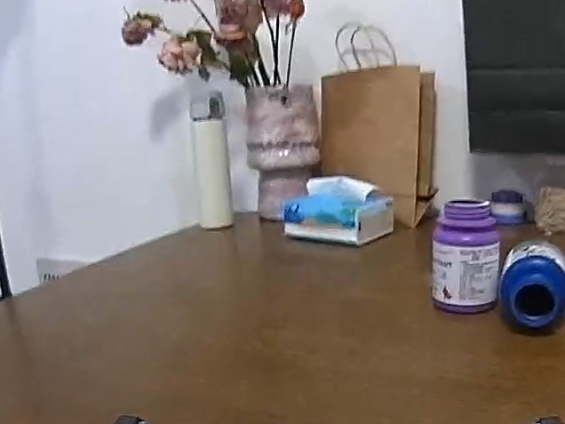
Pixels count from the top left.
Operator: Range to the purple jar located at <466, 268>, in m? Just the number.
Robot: 0.479
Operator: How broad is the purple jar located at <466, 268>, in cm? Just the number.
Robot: 6.4
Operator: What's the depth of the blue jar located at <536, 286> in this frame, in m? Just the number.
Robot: 0.446
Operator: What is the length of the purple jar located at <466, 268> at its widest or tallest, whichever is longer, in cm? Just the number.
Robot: 10.4
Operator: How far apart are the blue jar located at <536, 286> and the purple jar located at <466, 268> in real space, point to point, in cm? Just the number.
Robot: 6.5
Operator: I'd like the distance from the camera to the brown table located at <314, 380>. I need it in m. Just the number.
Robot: 0.391
